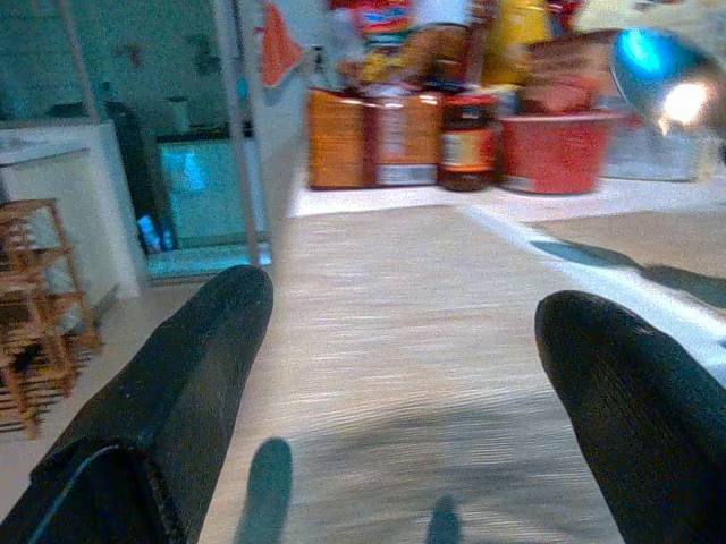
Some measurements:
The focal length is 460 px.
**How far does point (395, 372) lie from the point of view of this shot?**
19.1 cm

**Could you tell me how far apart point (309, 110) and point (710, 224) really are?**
40.9 cm

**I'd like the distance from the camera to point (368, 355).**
20.4 cm

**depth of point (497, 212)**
43.0 cm

